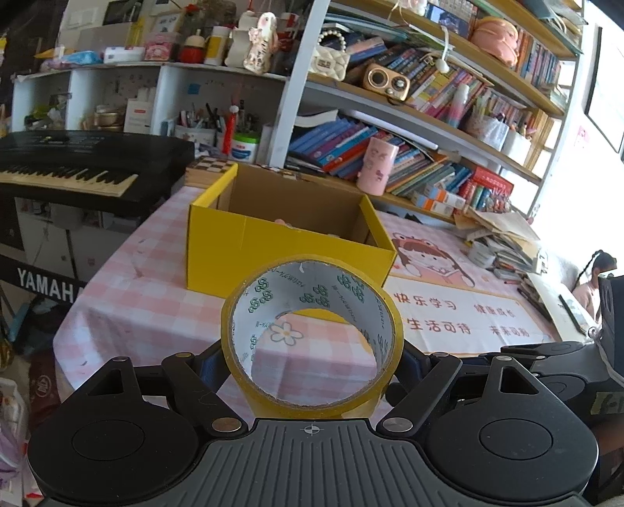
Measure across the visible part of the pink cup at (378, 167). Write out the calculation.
Actual size: about 8.3 cm
Endpoints: (363, 163), (391, 172)
Apparent size = sqrt((391 - 363)^2 + (172 - 163)^2) = 29 px
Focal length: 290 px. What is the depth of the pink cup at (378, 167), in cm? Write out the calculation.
Depth = focal length * actual size / apparent size = 290 * 8.3 / 29 = 83.0 cm
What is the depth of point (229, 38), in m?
0.583
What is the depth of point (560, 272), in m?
1.109
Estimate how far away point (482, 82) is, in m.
0.691
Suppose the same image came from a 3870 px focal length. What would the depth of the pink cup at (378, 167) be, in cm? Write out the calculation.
Depth = focal length * actual size / apparent size = 3870 * 8.3 / 29 = 1107.6 cm
